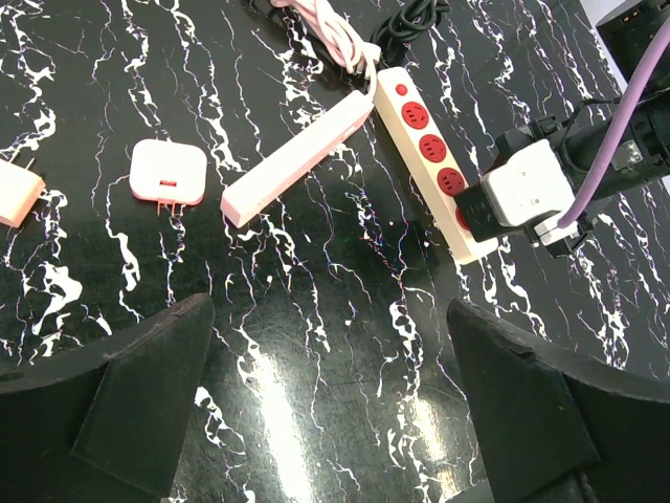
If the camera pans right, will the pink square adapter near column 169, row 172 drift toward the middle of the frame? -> no
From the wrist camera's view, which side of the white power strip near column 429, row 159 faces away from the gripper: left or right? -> right
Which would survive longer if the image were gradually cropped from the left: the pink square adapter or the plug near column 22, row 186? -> the pink square adapter
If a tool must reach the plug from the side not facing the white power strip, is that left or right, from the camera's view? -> left
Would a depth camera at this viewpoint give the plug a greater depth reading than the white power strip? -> no
